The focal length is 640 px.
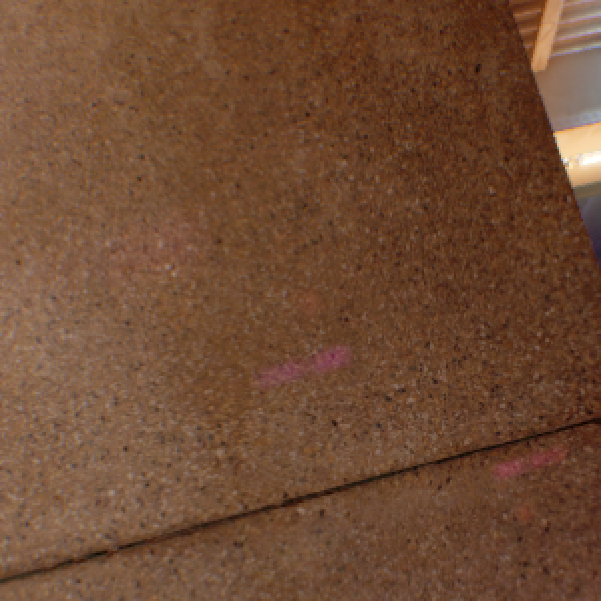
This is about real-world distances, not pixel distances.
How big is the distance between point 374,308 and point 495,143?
1.30 feet

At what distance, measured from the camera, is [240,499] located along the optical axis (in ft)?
3.46

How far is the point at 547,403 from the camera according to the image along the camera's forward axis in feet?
3.38

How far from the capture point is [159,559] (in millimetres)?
1040

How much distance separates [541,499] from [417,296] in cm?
41

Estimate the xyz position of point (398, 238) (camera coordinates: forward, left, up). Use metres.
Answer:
(1.19, -0.18, 0.11)

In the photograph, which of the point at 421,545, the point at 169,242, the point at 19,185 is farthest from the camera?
the point at 19,185

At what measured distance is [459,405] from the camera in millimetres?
1054

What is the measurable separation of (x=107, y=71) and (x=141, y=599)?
3.20 feet

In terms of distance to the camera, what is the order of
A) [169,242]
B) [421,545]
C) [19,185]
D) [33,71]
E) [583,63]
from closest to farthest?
[421,545]
[169,242]
[19,185]
[33,71]
[583,63]

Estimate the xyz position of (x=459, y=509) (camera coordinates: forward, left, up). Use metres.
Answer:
(0.99, -0.26, -0.34)

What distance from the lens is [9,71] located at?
1447 mm

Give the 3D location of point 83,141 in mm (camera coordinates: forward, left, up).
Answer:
(1364, 377, 271)

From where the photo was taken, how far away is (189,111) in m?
1.36

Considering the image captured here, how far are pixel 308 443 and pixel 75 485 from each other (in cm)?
38

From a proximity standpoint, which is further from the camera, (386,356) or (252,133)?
(252,133)

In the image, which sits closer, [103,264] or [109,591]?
[109,591]

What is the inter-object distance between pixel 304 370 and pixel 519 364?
14.6 inches

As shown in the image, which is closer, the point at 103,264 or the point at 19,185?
the point at 103,264

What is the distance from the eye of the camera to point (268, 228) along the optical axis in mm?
1239

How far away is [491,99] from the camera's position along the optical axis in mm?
1272

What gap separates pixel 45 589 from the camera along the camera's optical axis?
1.05 metres

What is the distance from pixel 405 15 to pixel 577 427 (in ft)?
2.87
